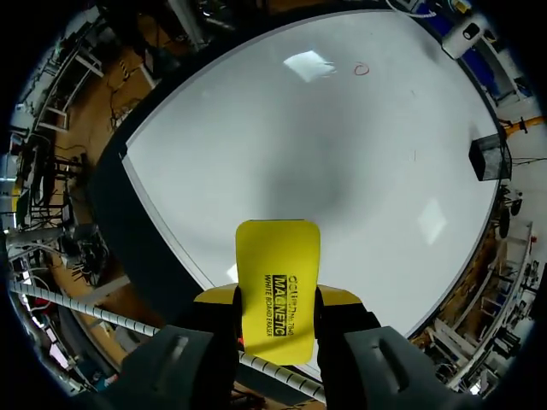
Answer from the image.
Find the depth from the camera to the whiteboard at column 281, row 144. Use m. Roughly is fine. Approximately 0.20 m.
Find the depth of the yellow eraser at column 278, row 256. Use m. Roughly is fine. Approximately 0.09 m.
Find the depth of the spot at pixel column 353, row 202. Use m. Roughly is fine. Approximately 0.20 m.
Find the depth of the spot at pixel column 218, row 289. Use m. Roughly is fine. Approximately 0.09 m.
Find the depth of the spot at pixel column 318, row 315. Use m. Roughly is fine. Approximately 0.08 m.
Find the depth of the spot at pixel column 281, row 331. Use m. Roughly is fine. Approximately 0.09 m.
